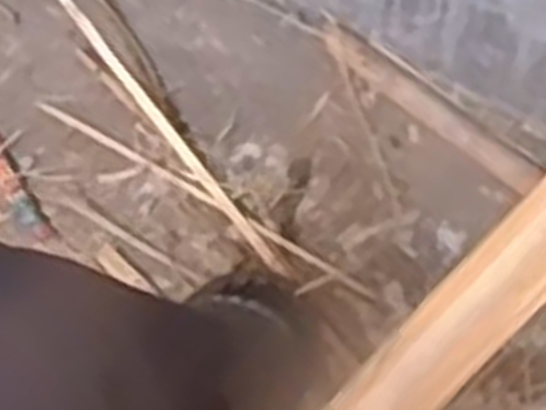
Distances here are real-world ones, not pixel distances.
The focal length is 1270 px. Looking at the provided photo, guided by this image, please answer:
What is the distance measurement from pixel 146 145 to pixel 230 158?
0.252ft

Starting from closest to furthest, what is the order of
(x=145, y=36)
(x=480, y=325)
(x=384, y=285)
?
(x=480, y=325), (x=384, y=285), (x=145, y=36)

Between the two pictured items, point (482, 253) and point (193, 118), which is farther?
point (193, 118)

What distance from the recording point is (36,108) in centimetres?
115.6

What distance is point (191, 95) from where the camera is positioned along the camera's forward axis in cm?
116.2

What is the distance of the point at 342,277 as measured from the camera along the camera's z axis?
1.063 meters

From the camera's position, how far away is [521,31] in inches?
40.24

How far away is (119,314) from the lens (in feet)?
1.749

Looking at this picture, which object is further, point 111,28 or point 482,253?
point 111,28

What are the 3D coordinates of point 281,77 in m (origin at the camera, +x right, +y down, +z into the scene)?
(0.008, -0.115, 1.158)

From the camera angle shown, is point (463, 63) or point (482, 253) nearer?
point (482, 253)

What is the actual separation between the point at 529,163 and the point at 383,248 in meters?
0.151

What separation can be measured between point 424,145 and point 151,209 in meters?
0.245

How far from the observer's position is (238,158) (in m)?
1.124

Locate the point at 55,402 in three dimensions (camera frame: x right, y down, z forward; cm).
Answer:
(-8.7, 7.9, 51.4)

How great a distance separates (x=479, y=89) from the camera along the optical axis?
1.137 metres

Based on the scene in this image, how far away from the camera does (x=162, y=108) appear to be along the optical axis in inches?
45.44

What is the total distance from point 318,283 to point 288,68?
0.221m

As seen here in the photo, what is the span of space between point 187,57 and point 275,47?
0.271ft

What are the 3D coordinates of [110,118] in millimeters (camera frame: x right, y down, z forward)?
(-147, -78, 1152)

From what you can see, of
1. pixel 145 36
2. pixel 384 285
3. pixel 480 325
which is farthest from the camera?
pixel 145 36

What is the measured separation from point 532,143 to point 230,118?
0.268m

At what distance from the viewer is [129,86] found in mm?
1166
